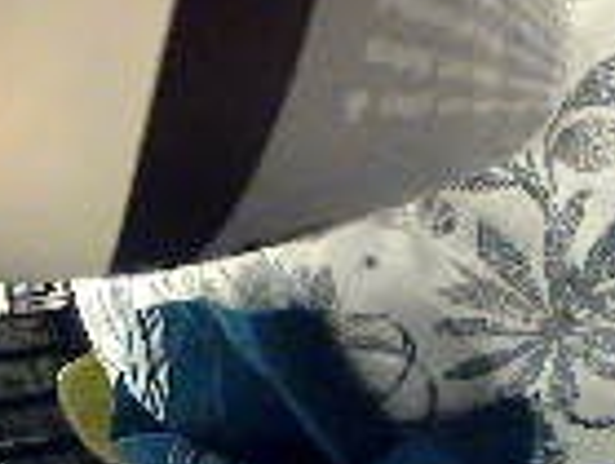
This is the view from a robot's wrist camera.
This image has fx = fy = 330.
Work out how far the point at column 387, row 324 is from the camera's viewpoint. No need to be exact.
17 centimeters.

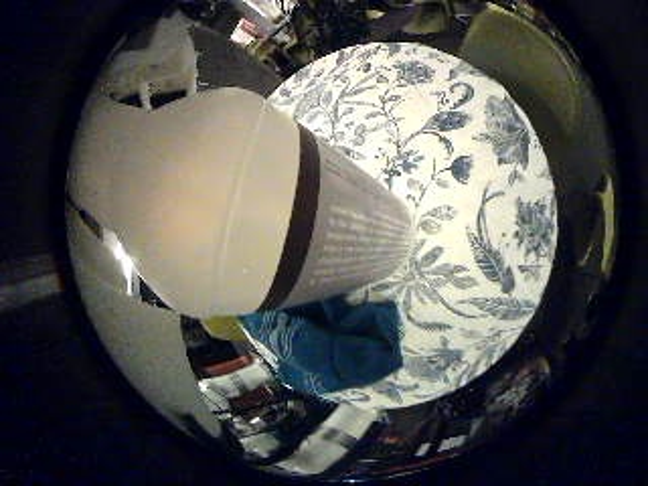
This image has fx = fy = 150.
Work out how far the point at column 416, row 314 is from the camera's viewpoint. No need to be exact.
16 centimeters.

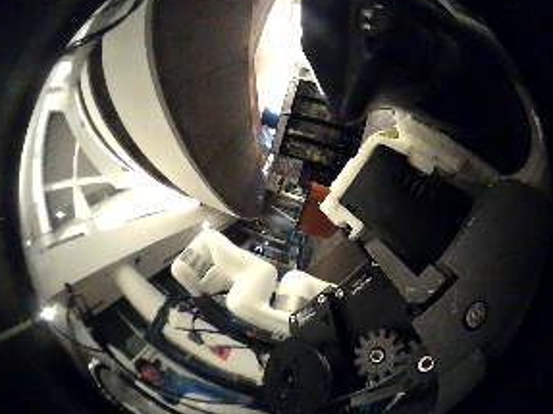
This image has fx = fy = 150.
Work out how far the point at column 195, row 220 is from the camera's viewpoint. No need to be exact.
482 centimeters.

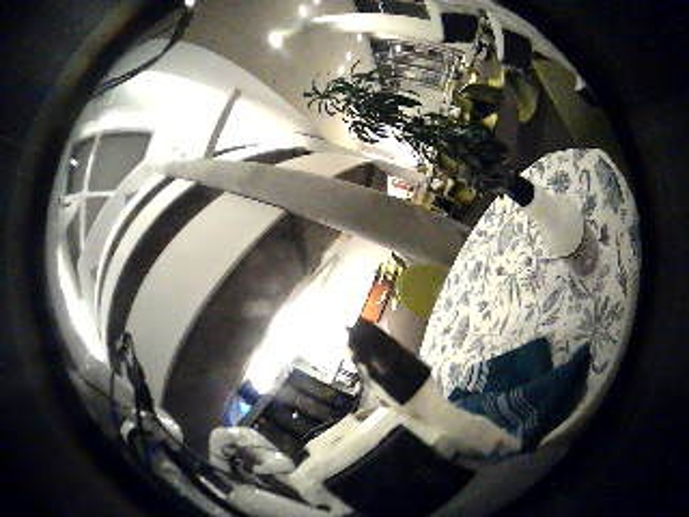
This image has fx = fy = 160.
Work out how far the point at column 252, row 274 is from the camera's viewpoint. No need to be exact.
193 centimeters.

